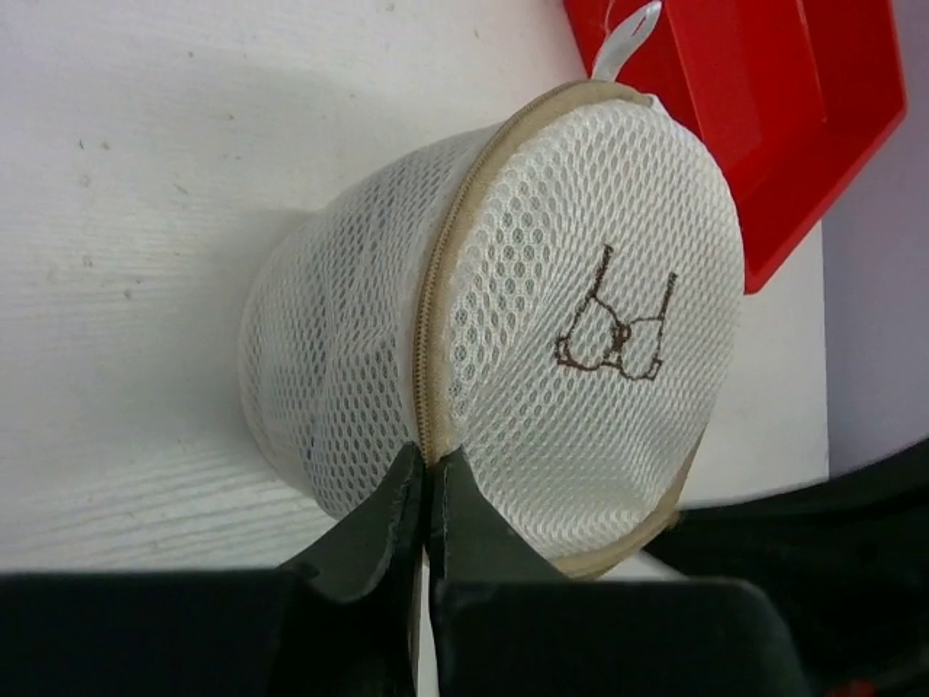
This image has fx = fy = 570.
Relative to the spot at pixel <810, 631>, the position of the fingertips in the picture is higher.
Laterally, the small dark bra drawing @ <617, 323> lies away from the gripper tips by 2.1 inches to the right.
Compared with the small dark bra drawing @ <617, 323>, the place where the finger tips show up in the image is lower.
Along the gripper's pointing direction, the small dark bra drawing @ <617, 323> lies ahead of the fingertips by 1.6 inches.
